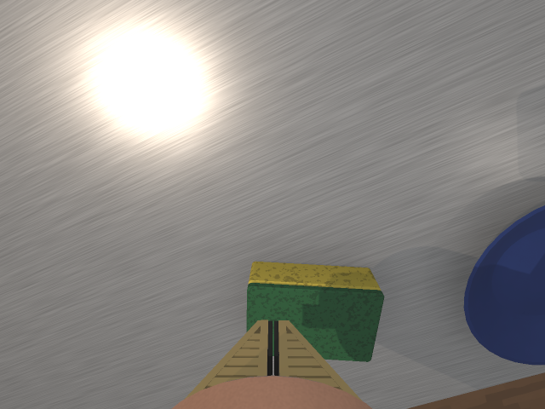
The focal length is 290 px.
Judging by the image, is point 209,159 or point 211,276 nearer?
point 209,159

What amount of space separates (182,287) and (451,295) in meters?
0.221

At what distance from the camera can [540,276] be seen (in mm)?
222

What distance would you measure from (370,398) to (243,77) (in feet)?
0.998

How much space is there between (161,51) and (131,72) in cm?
2.4

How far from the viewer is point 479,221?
21.3cm

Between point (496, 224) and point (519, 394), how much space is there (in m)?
1.635

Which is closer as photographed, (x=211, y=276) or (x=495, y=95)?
(x=495, y=95)

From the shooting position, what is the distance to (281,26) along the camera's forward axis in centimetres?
17.5

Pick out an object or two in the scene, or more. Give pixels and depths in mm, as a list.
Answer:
- sponge (319, 305): 200 mm

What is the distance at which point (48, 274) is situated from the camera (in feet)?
0.791

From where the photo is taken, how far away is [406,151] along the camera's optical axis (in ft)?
0.649

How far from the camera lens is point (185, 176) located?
0.209 m

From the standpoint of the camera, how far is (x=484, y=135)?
0.193m

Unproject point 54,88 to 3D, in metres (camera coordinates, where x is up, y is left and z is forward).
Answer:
(0.077, 0.145, 0.192)

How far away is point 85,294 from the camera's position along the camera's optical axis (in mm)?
247

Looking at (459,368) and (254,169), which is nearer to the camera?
(254,169)

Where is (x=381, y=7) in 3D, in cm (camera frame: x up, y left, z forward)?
(11.6, -6.4, 17.0)
